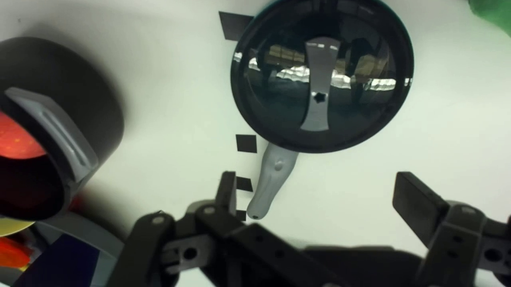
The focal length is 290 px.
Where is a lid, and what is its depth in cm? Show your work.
Location: (321, 69)
Edge pixels: (231, 76), (412, 76)
Size in the image = 412 - 231 = 181 px
Real size ≈ 11.1 cm
Depth = focal length × real size / size in the image = 290 × 11.1 / 181 = 17.8 cm
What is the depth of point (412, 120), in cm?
22.9
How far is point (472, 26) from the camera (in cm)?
18.3
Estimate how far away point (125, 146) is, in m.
0.281
